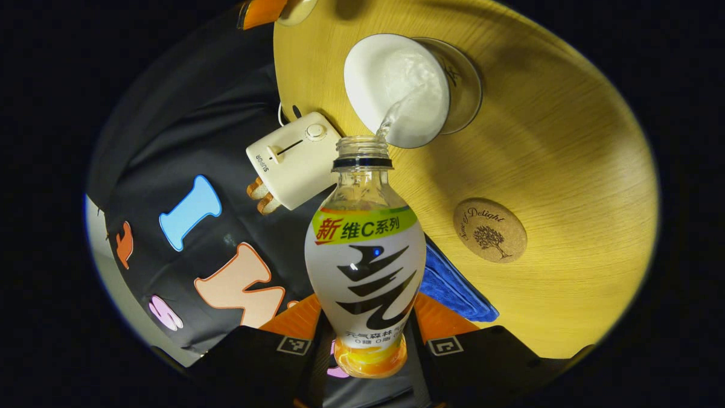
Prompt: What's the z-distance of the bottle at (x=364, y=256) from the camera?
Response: 7.4cm

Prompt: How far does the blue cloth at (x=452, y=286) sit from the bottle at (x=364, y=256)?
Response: 33.8cm

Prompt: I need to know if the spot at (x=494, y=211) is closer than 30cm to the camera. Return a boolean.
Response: True

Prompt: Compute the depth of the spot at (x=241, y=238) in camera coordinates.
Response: 53.1cm

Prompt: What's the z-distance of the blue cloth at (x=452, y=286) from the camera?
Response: 31.6cm

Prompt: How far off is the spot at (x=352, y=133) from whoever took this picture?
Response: 31.7cm

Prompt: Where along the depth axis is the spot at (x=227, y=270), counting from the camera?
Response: 48.5cm

